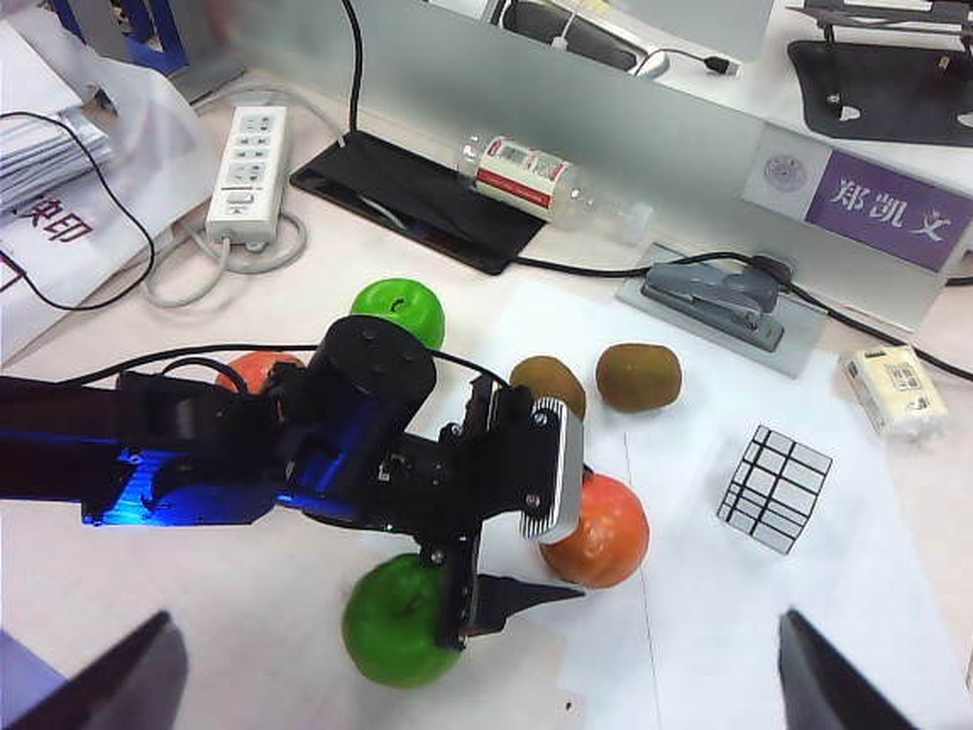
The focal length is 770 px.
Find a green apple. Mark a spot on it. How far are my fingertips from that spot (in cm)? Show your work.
Where the fingertips would meet: pixel (479, 621), depth ≈ 9.6 cm
Green apple: pixel (403, 302), depth ≈ 63.0 cm
Ahead = object depth − fingertip depth = 63.0 − 9.6 = 53.4 cm
Right of the fingertips ≈ -11.2 cm
Down from the fingertips ≈ -5.2 cm
Total distance = √(ahead² + right² + down²) = √(53.4² + (-11.2)² + (-5.2)²) = 54.8 cm
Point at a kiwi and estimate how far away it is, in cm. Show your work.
Pixel: (637, 375)
Edges: (596, 378), (681, 378)
Size in pixels = 681 − 596 = 85 px
Real size ≈ 6.9 cm
Distance from the camera = focal length × real size ÷ size in pixels = 770 × 6.9 ÷ 85 = 62.5 cm
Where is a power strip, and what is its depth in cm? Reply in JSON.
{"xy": [242, 214], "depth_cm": 72.8}
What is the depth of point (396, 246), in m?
0.773
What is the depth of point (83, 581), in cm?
54.3
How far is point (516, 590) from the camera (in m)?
0.445
